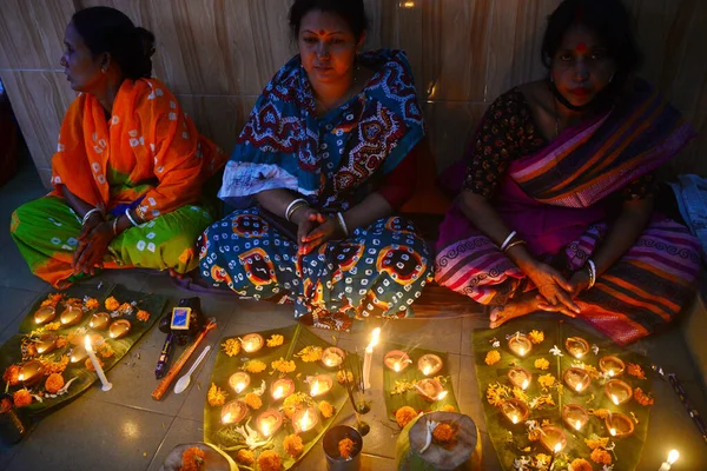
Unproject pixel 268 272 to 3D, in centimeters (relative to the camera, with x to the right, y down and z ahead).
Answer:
(-44, 19, 256)

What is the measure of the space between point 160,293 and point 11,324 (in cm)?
80

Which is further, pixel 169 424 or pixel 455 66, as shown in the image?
pixel 455 66

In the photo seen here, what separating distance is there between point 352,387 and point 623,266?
1.45 meters

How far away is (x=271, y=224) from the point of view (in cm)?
274

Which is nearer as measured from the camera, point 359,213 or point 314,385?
point 314,385

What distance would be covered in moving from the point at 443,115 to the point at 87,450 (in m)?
2.54

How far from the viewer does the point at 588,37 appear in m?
2.05

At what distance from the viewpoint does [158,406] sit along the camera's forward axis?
2205 millimetres

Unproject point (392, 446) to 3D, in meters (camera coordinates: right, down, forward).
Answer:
(0.16, 0.85, 1.99)

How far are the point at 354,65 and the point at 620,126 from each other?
4.31ft

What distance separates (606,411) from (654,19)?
1.97m

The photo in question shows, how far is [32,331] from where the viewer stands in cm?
261

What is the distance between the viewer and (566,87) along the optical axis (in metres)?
2.17

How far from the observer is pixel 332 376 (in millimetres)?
2279

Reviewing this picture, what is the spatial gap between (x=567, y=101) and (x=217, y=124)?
90.4 inches

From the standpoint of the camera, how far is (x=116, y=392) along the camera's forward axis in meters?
2.29

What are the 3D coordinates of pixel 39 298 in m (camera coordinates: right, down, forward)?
(-1.82, 0.37, 2.86)

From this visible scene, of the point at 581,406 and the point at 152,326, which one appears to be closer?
the point at 581,406

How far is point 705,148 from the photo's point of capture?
2863mm

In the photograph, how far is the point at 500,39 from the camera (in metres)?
2.73
